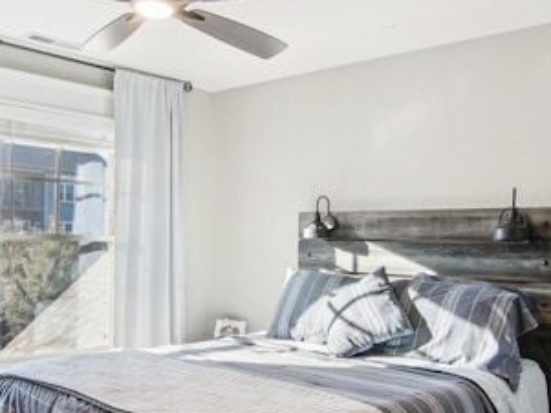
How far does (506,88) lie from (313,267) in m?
1.55

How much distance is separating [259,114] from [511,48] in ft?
5.97

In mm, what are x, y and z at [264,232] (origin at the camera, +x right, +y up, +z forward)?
(-78, -186, 4598)

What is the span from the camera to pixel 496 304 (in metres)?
3.02

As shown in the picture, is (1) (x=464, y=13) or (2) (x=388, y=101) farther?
(2) (x=388, y=101)

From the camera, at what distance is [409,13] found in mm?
3223

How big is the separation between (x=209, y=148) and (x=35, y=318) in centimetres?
174

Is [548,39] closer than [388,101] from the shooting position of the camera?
Yes

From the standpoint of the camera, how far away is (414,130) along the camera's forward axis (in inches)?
150

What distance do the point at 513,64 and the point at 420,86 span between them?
539 mm

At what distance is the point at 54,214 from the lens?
4.11 m

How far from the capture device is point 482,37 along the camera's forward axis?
3541mm

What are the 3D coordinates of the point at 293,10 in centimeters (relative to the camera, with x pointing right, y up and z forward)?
(9, 94, 319)

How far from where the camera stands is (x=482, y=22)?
3.34 meters

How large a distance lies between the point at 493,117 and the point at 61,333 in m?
2.85

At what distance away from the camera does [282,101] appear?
4.53m

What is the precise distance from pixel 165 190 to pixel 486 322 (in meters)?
2.31

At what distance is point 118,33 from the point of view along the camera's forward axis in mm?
2698

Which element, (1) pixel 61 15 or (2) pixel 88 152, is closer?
(1) pixel 61 15

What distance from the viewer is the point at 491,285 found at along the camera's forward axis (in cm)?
322

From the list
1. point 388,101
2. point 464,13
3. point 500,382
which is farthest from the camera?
point 388,101

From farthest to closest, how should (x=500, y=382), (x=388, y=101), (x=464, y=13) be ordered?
(x=388, y=101) → (x=464, y=13) → (x=500, y=382)

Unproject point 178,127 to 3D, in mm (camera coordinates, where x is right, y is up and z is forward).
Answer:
(-668, 545, 4563)
